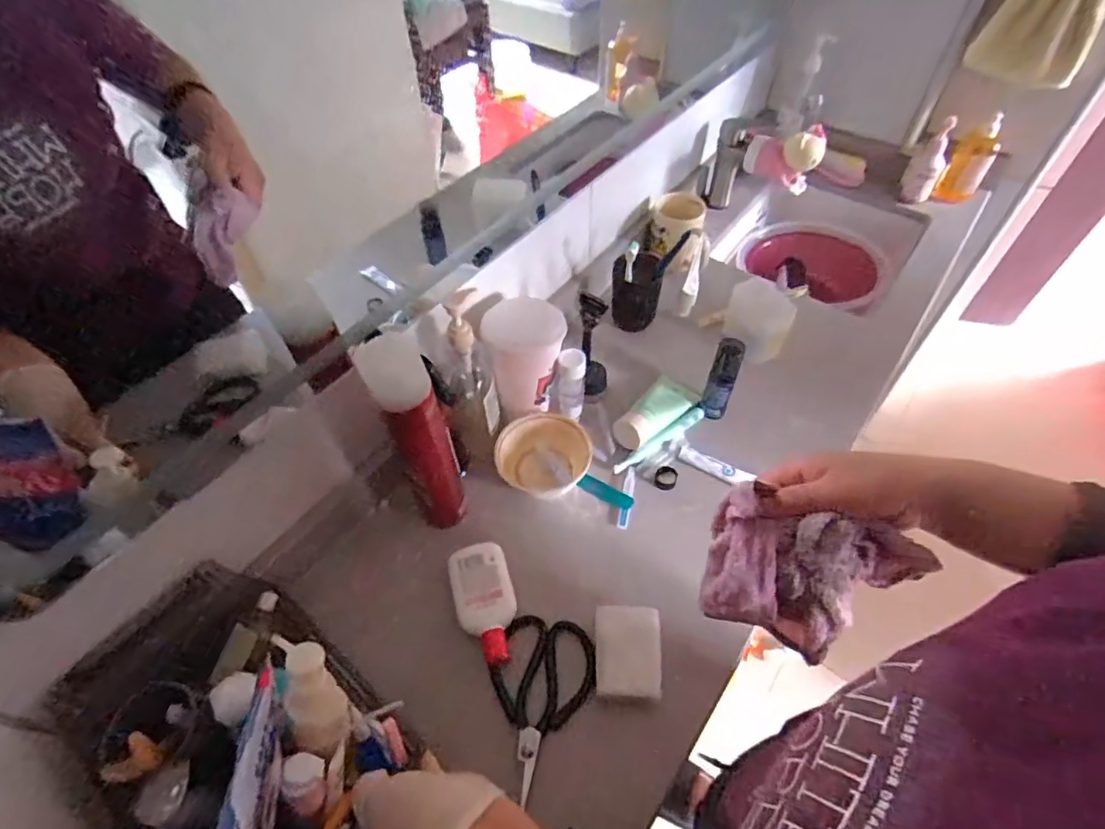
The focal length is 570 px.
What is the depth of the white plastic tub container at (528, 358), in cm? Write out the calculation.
Endpoints: (521, 296), (521, 416)
Real size ≈ 14.6 cm
Size in pixels = 416 - 296 = 120 px
Depth = focal length · real size / size in pixels = 570 · 14.6 / 120 = 69.3 cm
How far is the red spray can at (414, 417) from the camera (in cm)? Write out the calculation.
Endpoints: (374, 336), (461, 518)
Real size ≈ 19.9 cm
Size in pixels = √((461 - 374)² + (518 - 336)²) = 202 px
Depth = focal length · real size / size in pixels = 570 · 19.9 / 202 = 56.2 cm
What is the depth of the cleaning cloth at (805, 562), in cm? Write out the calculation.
Endpoints: (722, 499), (939, 570)
Real size ≈ 18.2 cm
Size in pixels = √((939 - 722)² + (570 - 499)²) = 228 px
Depth = focal length · real size / size in pixels = 570 · 18.2 / 228 = 45.5 cm
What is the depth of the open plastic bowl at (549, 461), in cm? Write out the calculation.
Endpoints: (493, 456), (593, 456)
Real size ≈ 12.3 cm
Size in pixels = 593 - 493 = 100 px
Depth = focal length · real size / size in pixels = 570 · 12.3 / 100 = 70.1 cm
